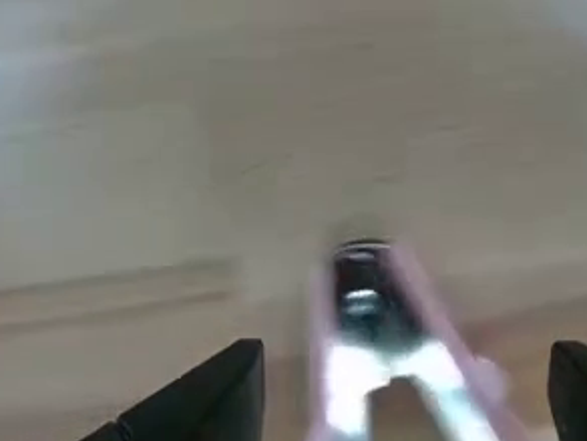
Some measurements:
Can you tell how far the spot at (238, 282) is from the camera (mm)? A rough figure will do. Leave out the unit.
135

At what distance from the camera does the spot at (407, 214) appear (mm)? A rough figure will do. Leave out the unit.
128

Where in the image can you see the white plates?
no white plates in this image

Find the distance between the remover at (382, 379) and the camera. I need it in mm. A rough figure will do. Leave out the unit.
139

